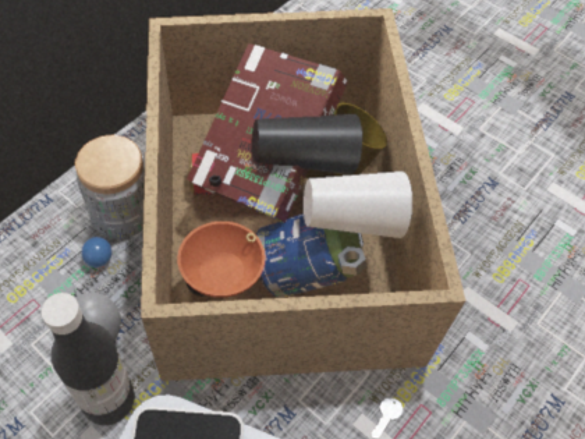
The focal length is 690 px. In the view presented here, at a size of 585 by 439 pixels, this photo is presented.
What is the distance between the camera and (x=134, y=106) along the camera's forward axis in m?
1.326

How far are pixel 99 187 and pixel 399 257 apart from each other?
36.3cm

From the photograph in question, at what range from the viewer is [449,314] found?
675mm

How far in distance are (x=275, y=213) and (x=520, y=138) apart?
1.380 ft

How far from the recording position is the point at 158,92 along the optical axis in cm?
77.2

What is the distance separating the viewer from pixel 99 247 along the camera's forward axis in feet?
2.672

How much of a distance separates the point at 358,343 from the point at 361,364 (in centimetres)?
6.3

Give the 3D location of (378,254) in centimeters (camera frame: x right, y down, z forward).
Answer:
(10.6, 4.3, 86.8)

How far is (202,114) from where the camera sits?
38.39 inches

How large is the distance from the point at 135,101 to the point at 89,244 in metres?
0.571

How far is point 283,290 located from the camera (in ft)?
2.558

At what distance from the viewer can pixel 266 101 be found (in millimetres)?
783

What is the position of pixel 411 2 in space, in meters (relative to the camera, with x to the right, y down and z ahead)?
(0.191, -0.350, 1.127)

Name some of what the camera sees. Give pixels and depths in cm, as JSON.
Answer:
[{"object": "bowl", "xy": [220, 259], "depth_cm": 77.9}, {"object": "bottle", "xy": [88, 363], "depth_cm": 61.0}, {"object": "key", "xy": [387, 414], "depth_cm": 76.0}]

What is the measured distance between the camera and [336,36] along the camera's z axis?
0.878 m
